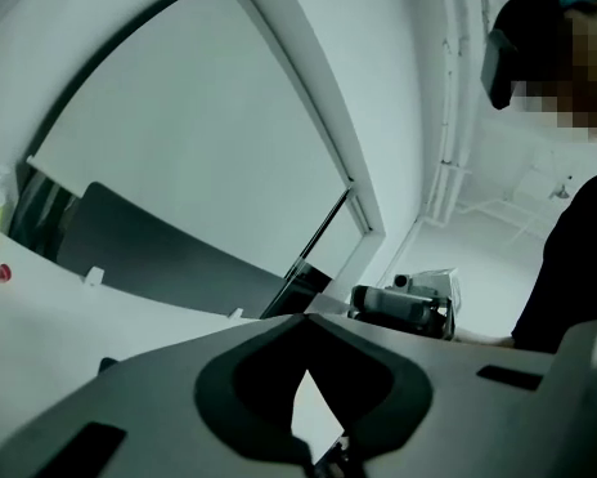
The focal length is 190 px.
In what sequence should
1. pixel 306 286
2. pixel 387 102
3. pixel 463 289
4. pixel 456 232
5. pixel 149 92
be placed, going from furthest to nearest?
pixel 456 232
pixel 463 289
pixel 306 286
pixel 387 102
pixel 149 92

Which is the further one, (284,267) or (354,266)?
(354,266)

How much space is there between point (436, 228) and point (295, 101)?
314.4 centimetres

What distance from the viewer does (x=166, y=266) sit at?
501 mm

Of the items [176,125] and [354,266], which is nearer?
[176,125]

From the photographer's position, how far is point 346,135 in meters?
0.886

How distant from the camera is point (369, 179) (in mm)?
1134

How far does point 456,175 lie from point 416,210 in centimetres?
84.8

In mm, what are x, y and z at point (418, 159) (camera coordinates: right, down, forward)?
(1264, -820, 1732)

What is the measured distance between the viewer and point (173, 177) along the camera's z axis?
0.549 metres

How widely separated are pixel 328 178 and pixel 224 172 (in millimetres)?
628

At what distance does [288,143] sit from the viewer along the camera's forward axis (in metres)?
0.795

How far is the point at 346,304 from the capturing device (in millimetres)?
1599

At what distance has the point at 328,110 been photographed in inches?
30.74

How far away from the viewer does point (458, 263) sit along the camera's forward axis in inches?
97.43

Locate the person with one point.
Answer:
(593, 241)

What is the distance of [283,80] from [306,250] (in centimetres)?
104.3

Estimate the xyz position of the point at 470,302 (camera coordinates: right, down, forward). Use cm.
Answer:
(246.6, 96.9, 222.0)
